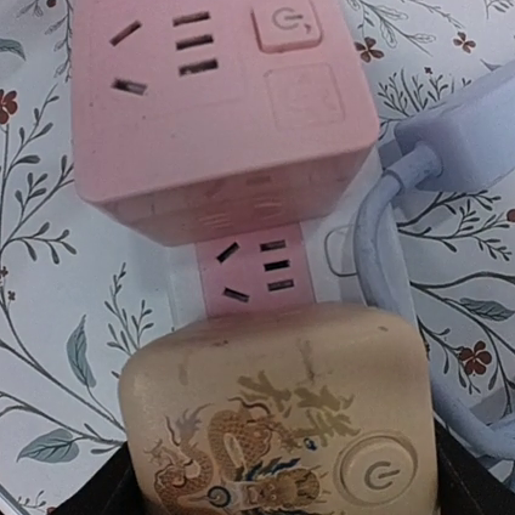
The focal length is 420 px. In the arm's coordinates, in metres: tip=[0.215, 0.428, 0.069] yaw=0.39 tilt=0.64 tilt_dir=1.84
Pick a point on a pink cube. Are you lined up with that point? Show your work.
Pink cube: at (226, 120)
Spot straight below the gripper: (288, 439)
Gap right in the image ≈ -0.013 m
Gap up in the image ≈ 0.066 m
Image right, in the arm's axes = (cos(yaw), sin(yaw)) = (cos(0.39), sin(0.39)) = (0.925, 0.380)
Image up, in the arm's axes = (-sin(yaw), cos(yaw)) = (-0.380, 0.925)
Move = gap right × image right + gap up × image up = -0.013 × (0.925, 0.380) + 0.066 × (-0.380, 0.925) = (-0.037, 0.056) m
Goal = tip + move = (0.215, 0.428) + (-0.037, 0.056) = (0.178, 0.484) m
Distance to move = √((-0.037)² + 0.056²) = 0.067 m
Lined up (within 0.02 m)? 0.067 ≥ 0.02, so no
